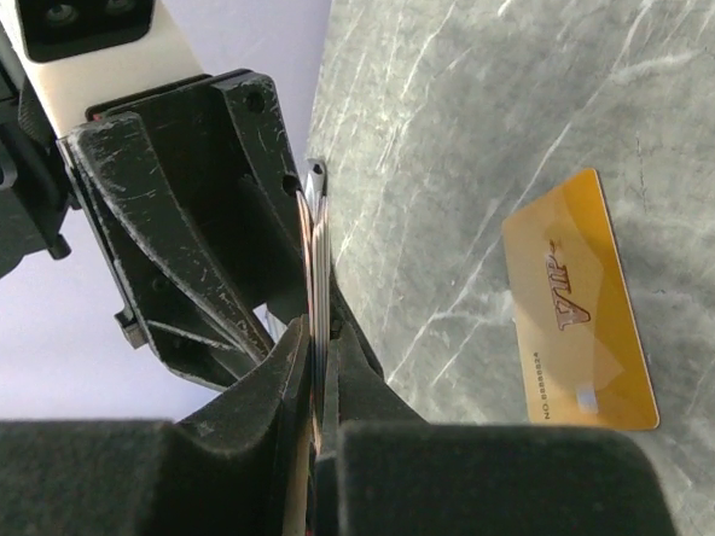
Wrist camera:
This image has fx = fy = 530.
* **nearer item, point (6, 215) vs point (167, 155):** point (167, 155)
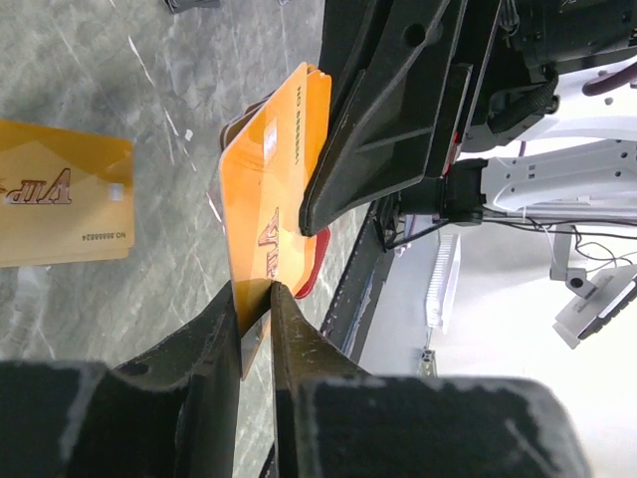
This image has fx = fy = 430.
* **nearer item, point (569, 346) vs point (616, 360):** point (569, 346)
